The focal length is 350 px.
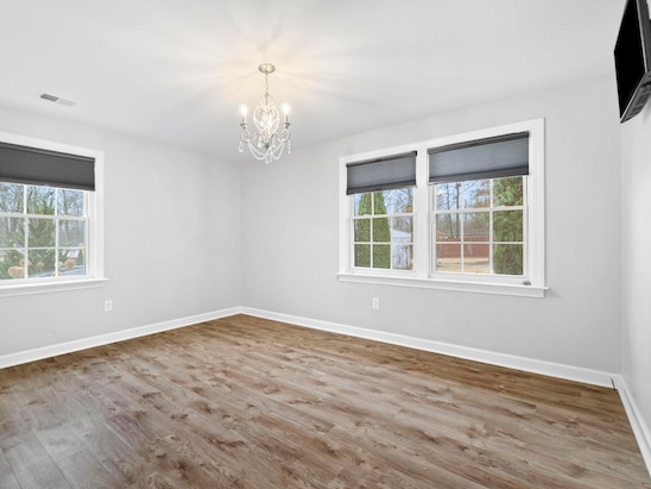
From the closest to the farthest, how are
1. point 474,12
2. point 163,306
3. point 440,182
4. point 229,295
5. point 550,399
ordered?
point 474,12 → point 550,399 → point 440,182 → point 163,306 → point 229,295

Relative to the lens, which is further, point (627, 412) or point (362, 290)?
point (362, 290)

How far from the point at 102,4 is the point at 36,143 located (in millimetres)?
2342

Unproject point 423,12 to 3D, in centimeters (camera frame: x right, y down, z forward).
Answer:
(59, -140, 219)

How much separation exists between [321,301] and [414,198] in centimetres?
184

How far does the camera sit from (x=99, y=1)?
77.2 inches

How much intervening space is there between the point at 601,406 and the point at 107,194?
5142 mm

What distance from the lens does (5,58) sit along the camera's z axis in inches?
97.2

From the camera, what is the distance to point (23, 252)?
139 inches

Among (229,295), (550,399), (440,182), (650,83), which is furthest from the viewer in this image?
(229,295)

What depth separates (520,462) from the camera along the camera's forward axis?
1997 mm

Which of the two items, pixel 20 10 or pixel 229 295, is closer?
pixel 20 10

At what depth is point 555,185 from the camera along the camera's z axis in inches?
130

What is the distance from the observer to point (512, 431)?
232cm

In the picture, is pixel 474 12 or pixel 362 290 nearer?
pixel 474 12

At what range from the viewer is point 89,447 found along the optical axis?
6.51 feet

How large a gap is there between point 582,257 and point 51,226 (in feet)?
17.4

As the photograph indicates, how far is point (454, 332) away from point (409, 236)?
1.17 m

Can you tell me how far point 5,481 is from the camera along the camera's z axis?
168 cm

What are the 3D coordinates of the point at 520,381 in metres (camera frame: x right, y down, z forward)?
(1.67, 1.18, 3.14)

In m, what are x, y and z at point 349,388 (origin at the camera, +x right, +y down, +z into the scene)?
(0.19, 1.19, 2.93)

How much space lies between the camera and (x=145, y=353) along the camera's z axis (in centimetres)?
369

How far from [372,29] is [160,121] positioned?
2639 mm
